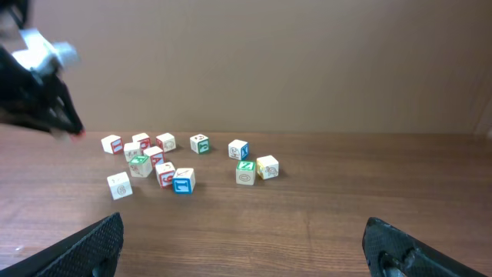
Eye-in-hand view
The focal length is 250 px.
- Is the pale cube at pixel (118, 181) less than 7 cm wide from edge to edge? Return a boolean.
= true
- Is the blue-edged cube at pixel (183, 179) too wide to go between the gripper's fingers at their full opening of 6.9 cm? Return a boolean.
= false
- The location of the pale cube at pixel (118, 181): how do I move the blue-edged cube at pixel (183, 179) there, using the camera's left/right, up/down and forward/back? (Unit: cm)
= 10 to the left; 0 down; 1 back
